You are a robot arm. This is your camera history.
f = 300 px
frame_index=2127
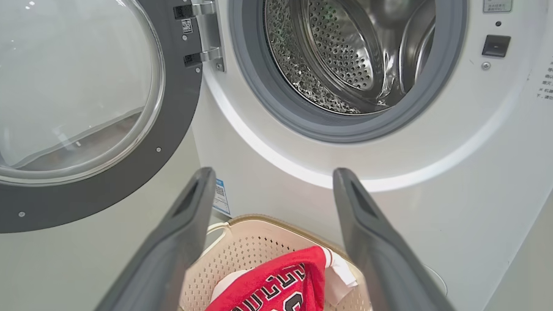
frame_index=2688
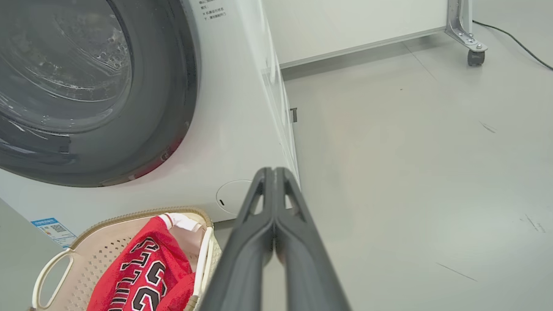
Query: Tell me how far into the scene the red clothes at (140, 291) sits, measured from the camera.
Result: ~16.7 inches
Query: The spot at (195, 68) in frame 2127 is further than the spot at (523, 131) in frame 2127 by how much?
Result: ~6.5 inches
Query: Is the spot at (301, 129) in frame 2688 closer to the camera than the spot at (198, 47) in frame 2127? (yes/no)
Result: no
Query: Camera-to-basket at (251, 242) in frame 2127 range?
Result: ~20.9 inches
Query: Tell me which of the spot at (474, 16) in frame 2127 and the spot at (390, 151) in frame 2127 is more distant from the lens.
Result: the spot at (390, 151) in frame 2127
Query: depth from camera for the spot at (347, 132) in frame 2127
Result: ~17.1 inches
